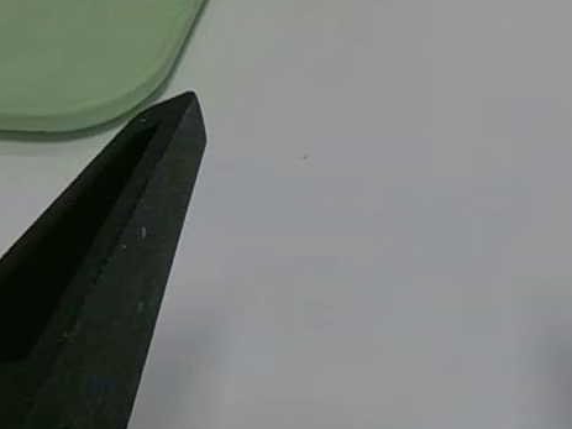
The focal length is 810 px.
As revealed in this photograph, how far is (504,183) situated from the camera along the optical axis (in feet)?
0.772

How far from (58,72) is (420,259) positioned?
0.475ft

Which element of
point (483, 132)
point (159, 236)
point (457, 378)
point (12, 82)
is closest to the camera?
point (159, 236)

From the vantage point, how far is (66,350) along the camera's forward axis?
0.085 m

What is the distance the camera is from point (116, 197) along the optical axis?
10.6 centimetres

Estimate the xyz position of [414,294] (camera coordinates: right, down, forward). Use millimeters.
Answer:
(34, 21, 211)

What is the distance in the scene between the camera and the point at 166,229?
11.6 centimetres

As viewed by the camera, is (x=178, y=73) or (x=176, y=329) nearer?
(x=176, y=329)

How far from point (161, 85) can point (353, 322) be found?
120 millimetres

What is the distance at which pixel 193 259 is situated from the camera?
0.228m

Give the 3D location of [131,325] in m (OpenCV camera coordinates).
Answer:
(-0.018, 0.013, 0.104)

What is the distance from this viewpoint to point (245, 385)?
0.199 m

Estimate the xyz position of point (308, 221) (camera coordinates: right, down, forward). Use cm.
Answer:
(0.7, 0.2, 23.2)

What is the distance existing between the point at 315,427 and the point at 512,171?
0.101 m

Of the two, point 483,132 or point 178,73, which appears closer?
point 483,132

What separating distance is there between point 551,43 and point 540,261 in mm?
107

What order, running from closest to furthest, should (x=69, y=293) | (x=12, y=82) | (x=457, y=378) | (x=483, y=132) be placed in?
(x=69, y=293) < (x=457, y=378) < (x=483, y=132) < (x=12, y=82)

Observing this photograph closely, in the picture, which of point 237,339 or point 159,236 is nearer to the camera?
point 159,236

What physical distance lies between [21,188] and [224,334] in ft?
0.274

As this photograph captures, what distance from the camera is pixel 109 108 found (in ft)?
0.884

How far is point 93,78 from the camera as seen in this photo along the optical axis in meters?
0.285

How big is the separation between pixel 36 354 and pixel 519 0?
0.269 meters

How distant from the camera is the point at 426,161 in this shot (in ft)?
0.805
